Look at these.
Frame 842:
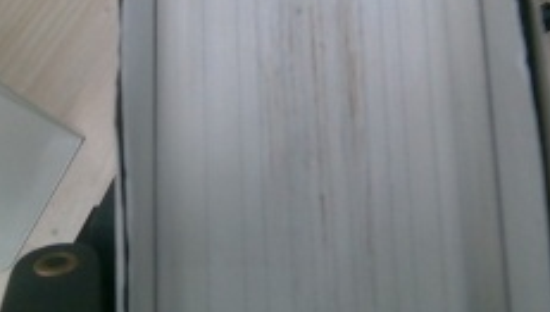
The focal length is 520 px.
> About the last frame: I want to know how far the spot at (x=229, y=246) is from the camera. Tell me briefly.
It's about 6.4 cm away.
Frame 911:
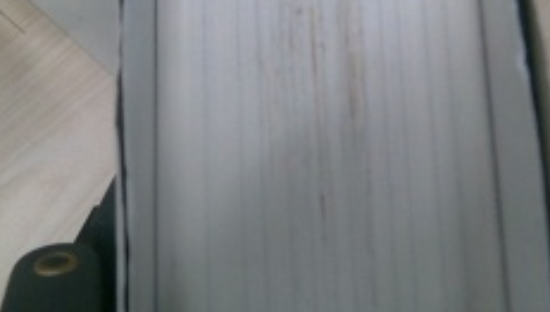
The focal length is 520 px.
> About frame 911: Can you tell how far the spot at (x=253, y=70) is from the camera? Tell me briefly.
6.7 cm.
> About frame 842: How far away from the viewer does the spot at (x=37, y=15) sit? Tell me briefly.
Roughly 28.2 cm.
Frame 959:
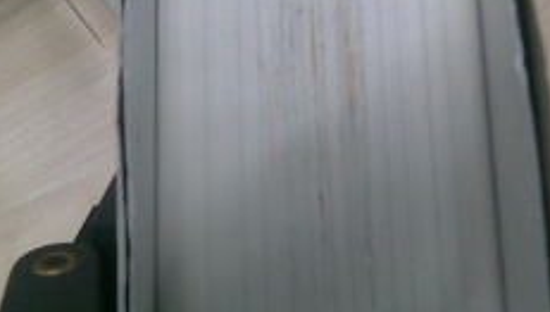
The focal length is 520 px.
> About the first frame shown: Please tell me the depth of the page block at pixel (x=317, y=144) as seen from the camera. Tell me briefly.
Depth: 6.5 cm.
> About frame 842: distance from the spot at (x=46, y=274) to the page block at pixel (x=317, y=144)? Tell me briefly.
I get 4.4 cm.
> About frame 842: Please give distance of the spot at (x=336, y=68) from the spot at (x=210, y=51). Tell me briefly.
The distance is about 1.7 cm.
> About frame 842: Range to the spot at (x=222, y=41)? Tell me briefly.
It's 6.7 cm away.
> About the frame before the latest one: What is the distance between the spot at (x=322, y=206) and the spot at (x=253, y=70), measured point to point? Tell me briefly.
Roughly 1.9 cm.
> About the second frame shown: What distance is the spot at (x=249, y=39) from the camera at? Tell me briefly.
Depth: 6.7 cm.
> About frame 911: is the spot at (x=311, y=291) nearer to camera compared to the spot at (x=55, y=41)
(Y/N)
Y
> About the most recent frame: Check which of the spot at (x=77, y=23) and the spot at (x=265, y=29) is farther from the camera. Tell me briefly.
The spot at (x=77, y=23), I'd say.
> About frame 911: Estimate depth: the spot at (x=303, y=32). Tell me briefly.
I'd say 6.7 cm.
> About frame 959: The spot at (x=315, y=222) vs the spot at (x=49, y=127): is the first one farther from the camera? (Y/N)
N
